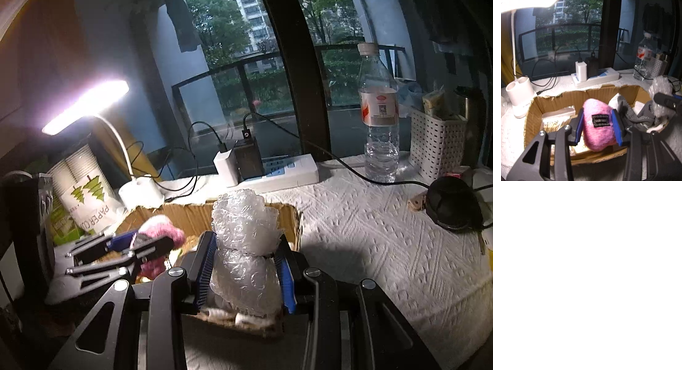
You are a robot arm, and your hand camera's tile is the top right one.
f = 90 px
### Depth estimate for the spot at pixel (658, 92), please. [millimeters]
Looks like 102 millimeters.

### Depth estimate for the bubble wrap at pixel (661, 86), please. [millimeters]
Looks like 105 millimeters.

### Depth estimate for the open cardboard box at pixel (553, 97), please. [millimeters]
Looks like 163 millimeters.

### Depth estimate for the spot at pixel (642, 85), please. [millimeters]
Looks like 323 millimeters.

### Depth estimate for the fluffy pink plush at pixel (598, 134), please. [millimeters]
Looks like 89 millimeters.

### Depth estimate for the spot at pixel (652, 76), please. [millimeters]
Looks like 376 millimeters.

